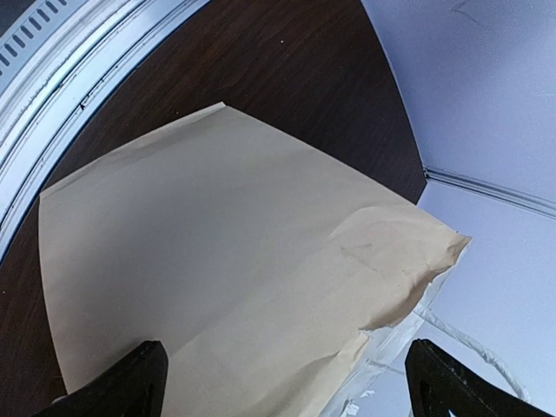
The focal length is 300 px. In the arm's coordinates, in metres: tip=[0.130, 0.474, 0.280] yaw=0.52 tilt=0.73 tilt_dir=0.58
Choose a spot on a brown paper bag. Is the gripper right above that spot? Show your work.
Brown paper bag: at (273, 229)
Going straight down, the gripper lands at: (208, 293)
Error right in the image ≈ 0.045 m
Error up in the image ≈ 0.017 m
Image right, in the arm's axes = (cos(yaw), sin(yaw)) = (cos(0.52), sin(0.52)) = (0.868, 0.497)
Image up, in the arm's axes = (-sin(yaw), cos(yaw)) = (-0.497, 0.868)
Move = error right · image right + error up · image up = 0.045 · (0.868, 0.497) + 0.017 · (-0.497, 0.868) = (0.031, 0.037) m
Target = tip + move = (0.130, 0.474) + (0.031, 0.037) = (0.161, 0.511) m
Length of the move = √(0.031² + 0.037²) = 0.048 m
Lined up (within 0.02 m)? 0.048 ≥ 0.02, so no
